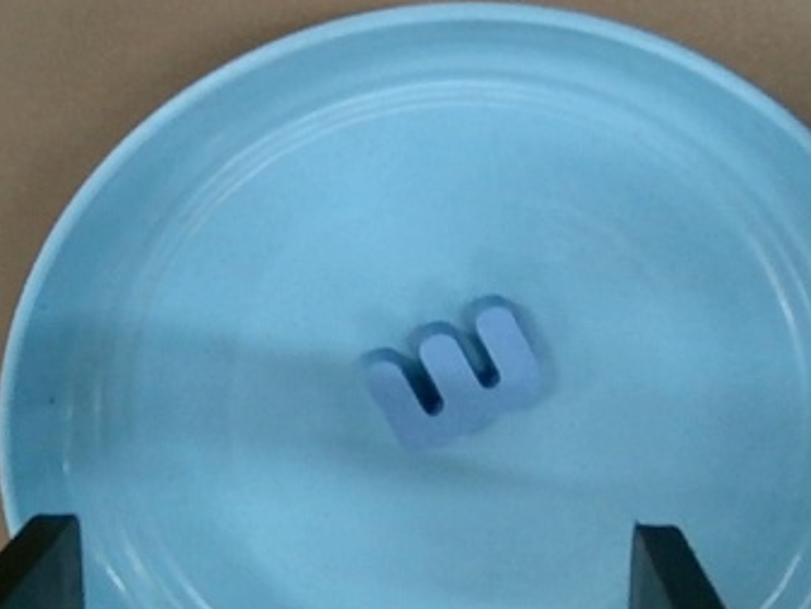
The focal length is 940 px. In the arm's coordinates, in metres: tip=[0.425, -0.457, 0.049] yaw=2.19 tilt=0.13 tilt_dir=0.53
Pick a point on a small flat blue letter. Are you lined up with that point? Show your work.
Small flat blue letter: at (460, 371)
Where the gripper would land: (374, 433)
Gap right in the picture ≈ 0.020 m
Gap up in the picture ≈ 0.019 m
Picture right, in the arm's axes = (cos(yaw), sin(yaw)) = (cos(2.19), sin(2.19)) = (-0.580, 0.814)
Picture up, in the arm's axes = (-sin(yaw), cos(yaw)) = (-0.814, -0.580)
Move = gap right × picture right + gap up × picture up = 0.020 × (-0.580, 0.814) + 0.019 × (-0.814, -0.580) = (-0.027, 0.005) m
New position = tip + move = (0.425, -0.457) + (-0.027, 0.005) = (0.398, -0.452) m
Length of the move = √((-0.027)² + 0.005²) = 0.027 m
Lined up (within 0.02 m)? 0.027 ≥ 0.02, so no
